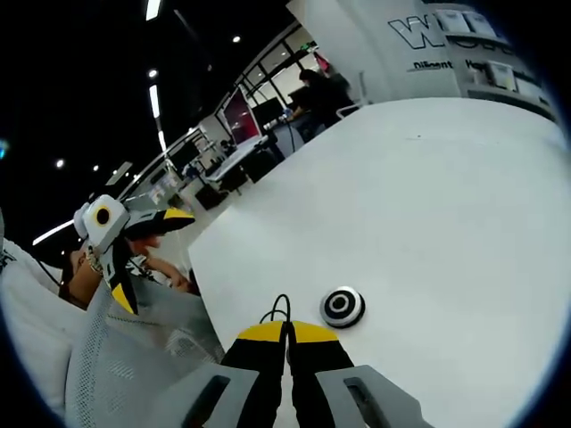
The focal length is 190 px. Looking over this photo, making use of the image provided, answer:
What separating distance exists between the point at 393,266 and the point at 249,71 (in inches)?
174.63

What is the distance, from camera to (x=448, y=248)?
15.4cm

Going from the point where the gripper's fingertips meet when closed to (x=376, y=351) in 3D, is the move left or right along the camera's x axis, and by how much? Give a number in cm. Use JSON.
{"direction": "right", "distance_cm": 7.5}

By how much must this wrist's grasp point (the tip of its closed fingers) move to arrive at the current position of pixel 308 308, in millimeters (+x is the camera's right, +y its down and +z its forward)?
(19, 31, 75)

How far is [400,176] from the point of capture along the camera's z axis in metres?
0.28

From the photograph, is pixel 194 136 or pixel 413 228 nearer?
pixel 413 228

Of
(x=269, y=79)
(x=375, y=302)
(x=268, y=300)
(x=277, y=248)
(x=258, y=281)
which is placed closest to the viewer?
(x=375, y=302)

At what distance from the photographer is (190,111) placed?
3387mm

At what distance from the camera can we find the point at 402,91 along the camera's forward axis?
116.0 centimetres

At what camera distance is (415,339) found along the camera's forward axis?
0.379 feet

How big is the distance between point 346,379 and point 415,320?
0.428 ft

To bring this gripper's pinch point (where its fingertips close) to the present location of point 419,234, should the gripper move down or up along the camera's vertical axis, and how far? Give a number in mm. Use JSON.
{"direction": "up", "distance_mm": 54}

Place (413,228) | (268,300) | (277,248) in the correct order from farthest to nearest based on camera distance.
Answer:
(277,248) → (268,300) → (413,228)

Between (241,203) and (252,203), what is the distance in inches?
2.59

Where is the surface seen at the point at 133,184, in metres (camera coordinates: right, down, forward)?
(-4.170, -1.177, 3.738)

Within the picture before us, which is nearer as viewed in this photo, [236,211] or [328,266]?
[328,266]

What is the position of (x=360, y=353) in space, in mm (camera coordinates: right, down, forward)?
(66, 114, 134)

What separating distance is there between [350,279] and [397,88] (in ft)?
6.33

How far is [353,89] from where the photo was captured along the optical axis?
162.3 centimetres

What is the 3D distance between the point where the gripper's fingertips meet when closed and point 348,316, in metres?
0.06

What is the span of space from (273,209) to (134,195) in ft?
17.75

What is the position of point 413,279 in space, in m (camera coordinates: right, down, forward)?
(0.129, 0.053, 0.158)

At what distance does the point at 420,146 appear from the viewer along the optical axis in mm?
320

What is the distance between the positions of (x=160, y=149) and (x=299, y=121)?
4190mm

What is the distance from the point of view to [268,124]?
232.5 centimetres

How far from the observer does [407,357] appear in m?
0.11

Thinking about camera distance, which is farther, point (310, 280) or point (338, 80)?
point (338, 80)
